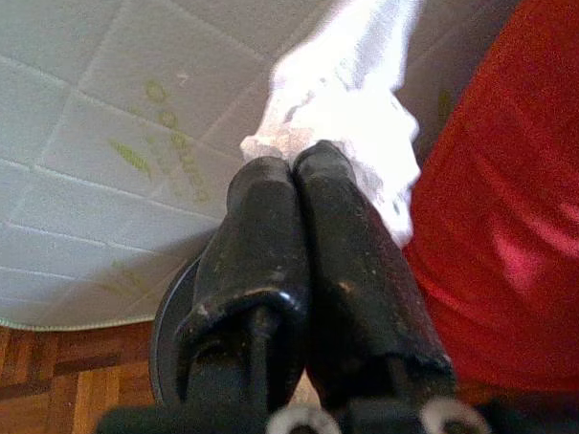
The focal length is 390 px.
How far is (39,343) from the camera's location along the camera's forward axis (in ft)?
2.361

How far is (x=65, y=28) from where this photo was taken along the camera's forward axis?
25.2cm

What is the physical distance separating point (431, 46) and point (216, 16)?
0.541 feet

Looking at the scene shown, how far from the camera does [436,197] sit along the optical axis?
14.16 inches

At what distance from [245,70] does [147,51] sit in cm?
7.1

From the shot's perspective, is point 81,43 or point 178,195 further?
point 178,195

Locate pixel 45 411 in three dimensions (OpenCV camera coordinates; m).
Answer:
(-0.417, 0.332, 0.659)

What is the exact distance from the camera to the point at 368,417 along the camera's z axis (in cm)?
6.1

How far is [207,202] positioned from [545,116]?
31.5 centimetres

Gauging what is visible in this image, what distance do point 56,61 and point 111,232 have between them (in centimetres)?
22.7

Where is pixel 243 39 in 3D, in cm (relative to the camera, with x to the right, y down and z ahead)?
(-3.3, -12.8, 27.7)

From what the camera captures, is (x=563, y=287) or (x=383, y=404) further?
(x=563, y=287)

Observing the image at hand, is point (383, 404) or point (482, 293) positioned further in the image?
point (482, 293)

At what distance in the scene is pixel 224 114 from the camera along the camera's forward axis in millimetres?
331

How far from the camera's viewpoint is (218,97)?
31.6 centimetres

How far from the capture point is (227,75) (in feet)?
0.984

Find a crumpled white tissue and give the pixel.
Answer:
(348,105)

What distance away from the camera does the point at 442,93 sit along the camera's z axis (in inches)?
13.43
